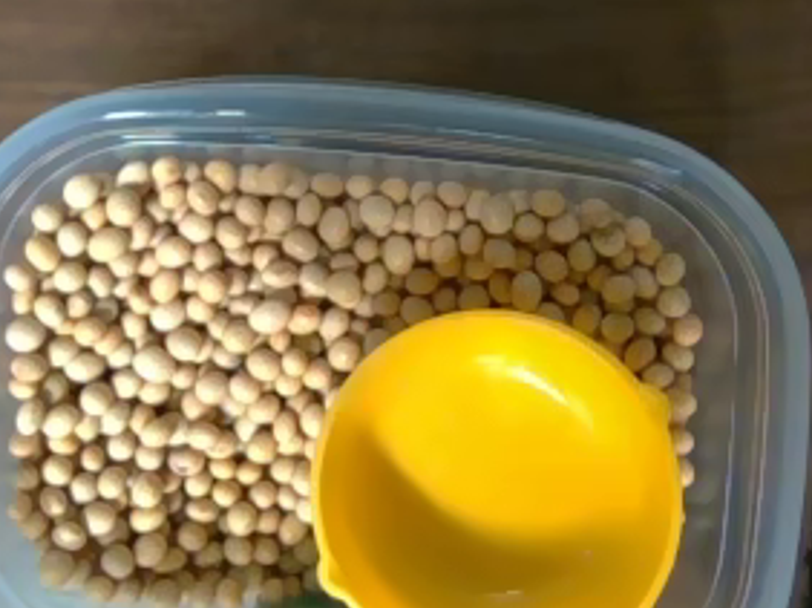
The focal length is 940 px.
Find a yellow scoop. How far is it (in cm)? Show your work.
Pixel: (499, 482)
Edge pixels: (334, 593), (676, 544)
Span in pixels = √((676 - 334)² + (593 - 544)²) = 345 px
Real span ≈ 6.0 cm
Distance from the camera = focal length · real span / span in pixels = 940 · 6.0 / 345 = 16.3 cm
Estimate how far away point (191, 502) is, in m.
0.200
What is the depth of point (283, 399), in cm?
20.0
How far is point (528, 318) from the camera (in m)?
0.168
